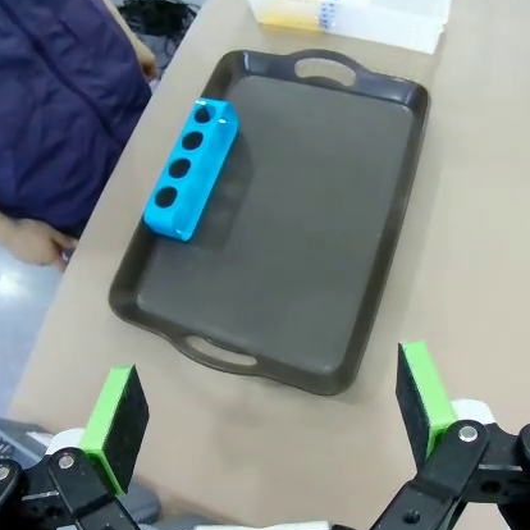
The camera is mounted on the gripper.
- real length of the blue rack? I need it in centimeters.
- 17 cm
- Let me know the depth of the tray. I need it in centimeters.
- 50 cm
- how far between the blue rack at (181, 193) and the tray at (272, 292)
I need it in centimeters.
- 15 cm
